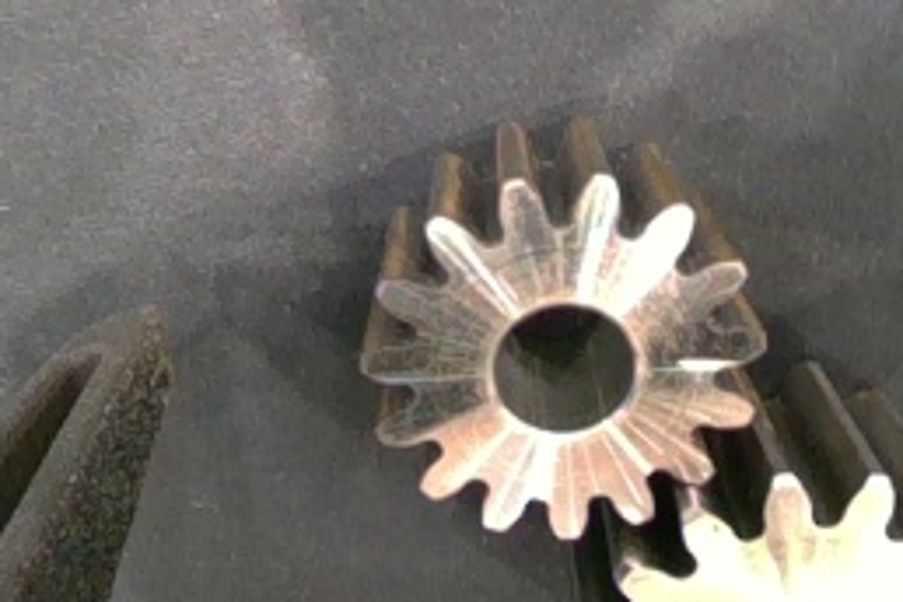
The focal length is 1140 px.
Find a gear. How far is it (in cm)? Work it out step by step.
Position in the image: (551, 355)
Edges: (402, 447), (701, 223)
Apparent size = √((701 − 402)² + (447 − 223)²) = 374 px
Real size ≈ 3.9 cm
Distance = focal length × real size ÷ apparent size = 1140 × 3.9 ÷ 374 = 11.9 cm
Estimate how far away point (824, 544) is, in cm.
12.3
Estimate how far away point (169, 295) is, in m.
0.141
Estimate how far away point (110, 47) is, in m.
0.127
